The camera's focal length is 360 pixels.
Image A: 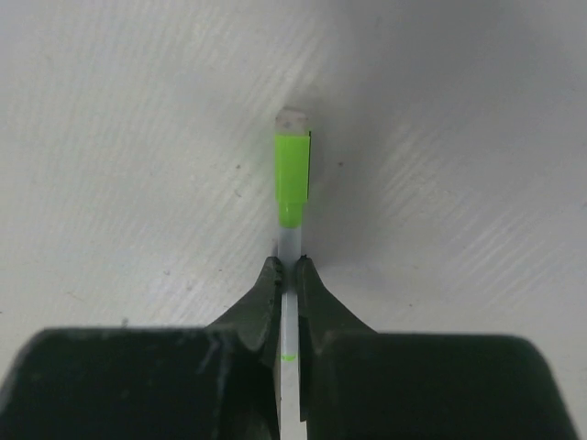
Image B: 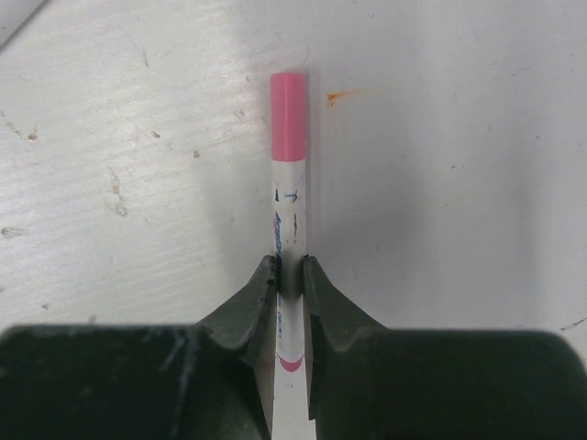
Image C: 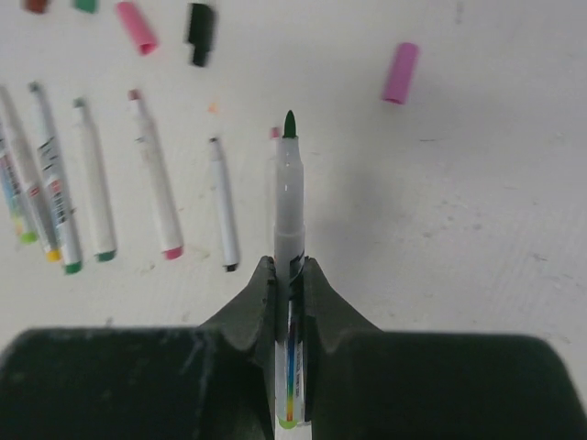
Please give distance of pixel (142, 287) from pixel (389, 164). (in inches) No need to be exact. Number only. 7
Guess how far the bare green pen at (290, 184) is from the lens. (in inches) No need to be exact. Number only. 5
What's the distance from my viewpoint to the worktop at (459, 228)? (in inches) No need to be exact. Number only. 8
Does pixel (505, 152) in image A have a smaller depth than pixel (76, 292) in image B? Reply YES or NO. YES.
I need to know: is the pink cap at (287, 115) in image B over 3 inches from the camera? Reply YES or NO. YES.
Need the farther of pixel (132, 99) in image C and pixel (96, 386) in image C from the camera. pixel (132, 99) in image C
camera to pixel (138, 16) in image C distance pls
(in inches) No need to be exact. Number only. 9
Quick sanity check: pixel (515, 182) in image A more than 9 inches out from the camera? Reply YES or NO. NO.
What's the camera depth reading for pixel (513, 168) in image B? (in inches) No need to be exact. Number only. 6
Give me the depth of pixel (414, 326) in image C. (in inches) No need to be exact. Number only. 9
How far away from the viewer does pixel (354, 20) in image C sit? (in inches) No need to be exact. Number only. 8
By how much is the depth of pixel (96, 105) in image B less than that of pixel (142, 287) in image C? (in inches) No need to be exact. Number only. 5
